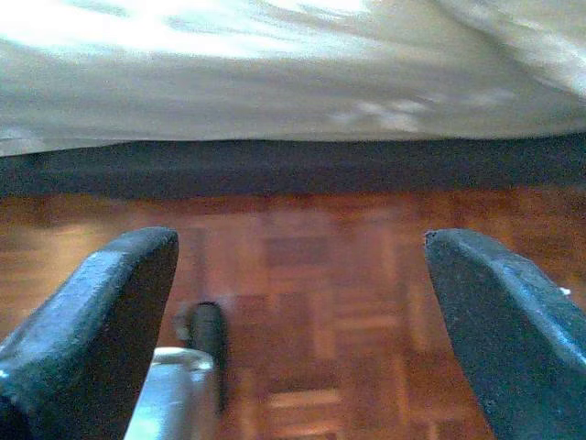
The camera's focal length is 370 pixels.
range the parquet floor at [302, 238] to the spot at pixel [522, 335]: 64.4 centimetres.
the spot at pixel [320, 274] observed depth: 70.5 centimetres.
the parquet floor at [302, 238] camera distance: 70.7 centimetres.
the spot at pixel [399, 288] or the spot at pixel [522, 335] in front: The spot at pixel [522, 335].
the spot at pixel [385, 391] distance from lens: 71.1 centimetres.
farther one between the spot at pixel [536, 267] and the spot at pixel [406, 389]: The spot at pixel [406, 389].
